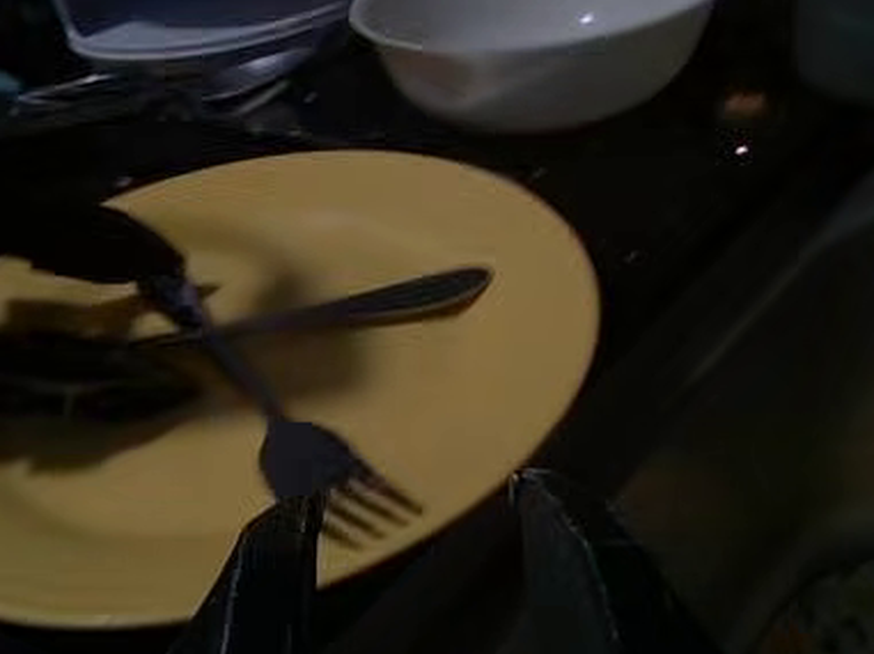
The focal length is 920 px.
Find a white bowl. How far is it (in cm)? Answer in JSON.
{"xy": [478, 63], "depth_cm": 34.1}
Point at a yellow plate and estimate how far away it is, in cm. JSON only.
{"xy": [24, 522], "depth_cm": 24.0}
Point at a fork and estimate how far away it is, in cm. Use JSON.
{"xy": [306, 460], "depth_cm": 23.4}
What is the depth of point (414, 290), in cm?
28.8
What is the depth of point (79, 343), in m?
0.281
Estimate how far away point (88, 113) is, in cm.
45.9
